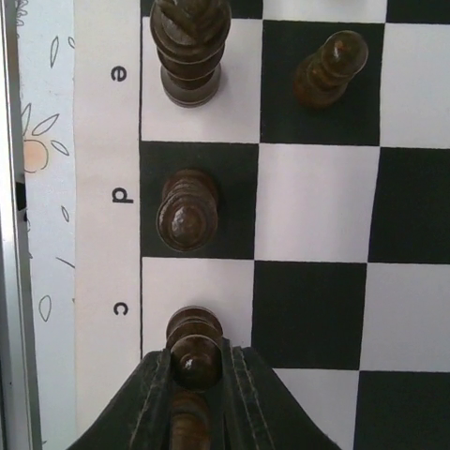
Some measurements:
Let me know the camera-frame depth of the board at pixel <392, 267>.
~131mm.
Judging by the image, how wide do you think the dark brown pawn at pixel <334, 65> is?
~12mm.
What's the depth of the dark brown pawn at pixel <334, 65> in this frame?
~99mm.
